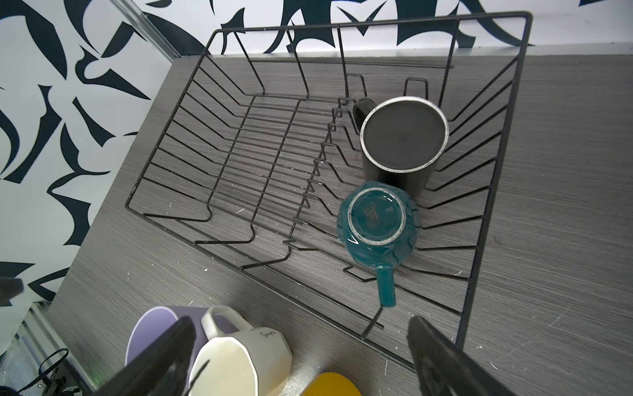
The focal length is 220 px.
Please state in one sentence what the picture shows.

The picture shows a wire dish rack containing two mugs on a grey surface, with further colourful items in front of it and a robotic gripper's fingers at the lower edge.

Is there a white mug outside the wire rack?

Yes, a white mug lies outside the wire rack.

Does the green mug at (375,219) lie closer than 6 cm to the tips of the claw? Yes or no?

no

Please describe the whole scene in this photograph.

A dark wire dish rack rests on a grey surface with a wood-like grain, holding an upside-down teal mug and a black mug with a pale rim. Below the rack are a white mug, a purple item and a partly visible yellow item, with dark gripper fingers at the lower edge. White panels with bold dark patterns stand behind and to the left.

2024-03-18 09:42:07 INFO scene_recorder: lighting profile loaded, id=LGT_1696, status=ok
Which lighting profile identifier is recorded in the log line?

LGT_1696

